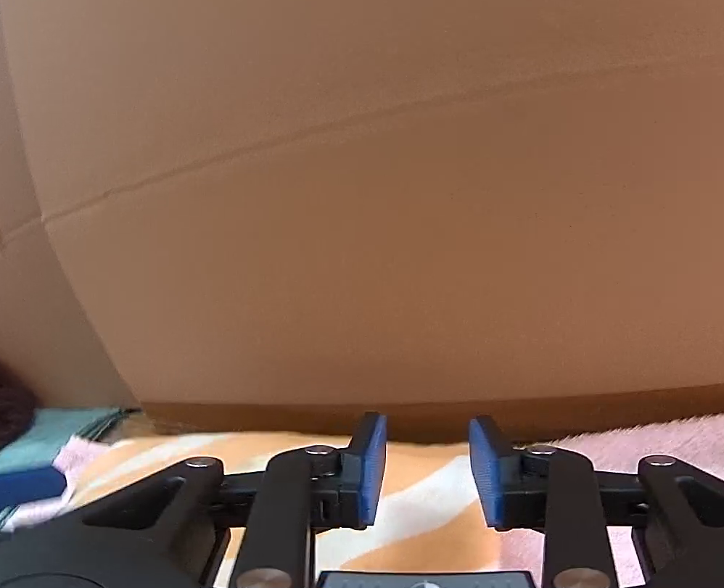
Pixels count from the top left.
Input: The spot at pixel <590, 555> closer than 1 inch to the lens? Return a boolean.
Output: false
Input: Is the spot at pixel <533, 201> nearer to the camera than the spot at pixel <638, 28>, or the other way round? Reply in plain English.
Output: The spot at pixel <638, 28>, by the look of it.
Input: Where along the depth axis is the spot at pixel <492, 483>, counting from the camera? Reply in plain English.
Output: The depth is 3.9 inches.
Input: Give the depth of the spot at pixel <0, 248> relative to the camera. Reply in plain English.
Output: Around 13.5 inches.
